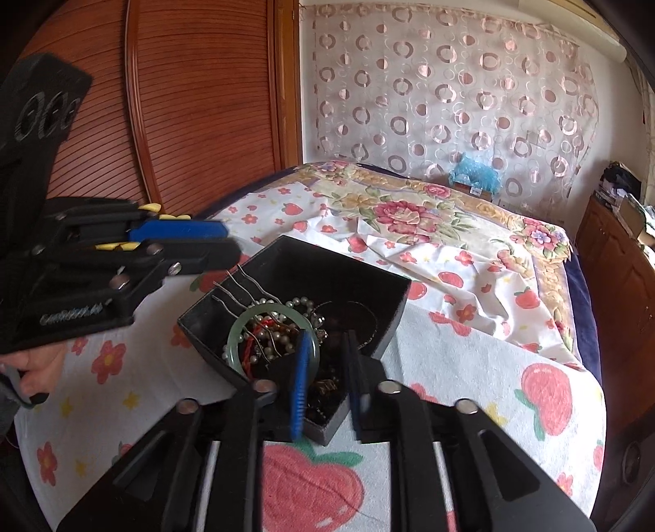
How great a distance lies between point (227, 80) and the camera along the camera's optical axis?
75.4 centimetres

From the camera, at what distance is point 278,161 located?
1238mm

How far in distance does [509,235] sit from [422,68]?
135.4 centimetres

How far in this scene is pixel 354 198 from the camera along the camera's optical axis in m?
1.066

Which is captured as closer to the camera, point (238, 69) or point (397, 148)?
point (238, 69)

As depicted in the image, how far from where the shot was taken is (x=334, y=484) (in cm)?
12.3

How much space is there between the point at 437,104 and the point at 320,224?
4.623 feet

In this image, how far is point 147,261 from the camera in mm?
84

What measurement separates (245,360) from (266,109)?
123.0cm

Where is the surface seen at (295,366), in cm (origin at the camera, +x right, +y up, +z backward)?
(-1.2, -3.5, -9.2)

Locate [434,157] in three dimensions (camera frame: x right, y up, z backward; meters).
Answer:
(0.814, 0.894, -1.630)

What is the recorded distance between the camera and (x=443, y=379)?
17.7cm

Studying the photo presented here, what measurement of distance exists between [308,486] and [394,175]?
1.380m

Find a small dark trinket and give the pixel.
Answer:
(326, 385)

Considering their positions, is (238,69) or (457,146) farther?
(457,146)

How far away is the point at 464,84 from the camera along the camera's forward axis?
45.71 inches

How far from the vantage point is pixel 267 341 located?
7.87 inches

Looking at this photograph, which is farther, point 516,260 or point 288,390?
point 516,260
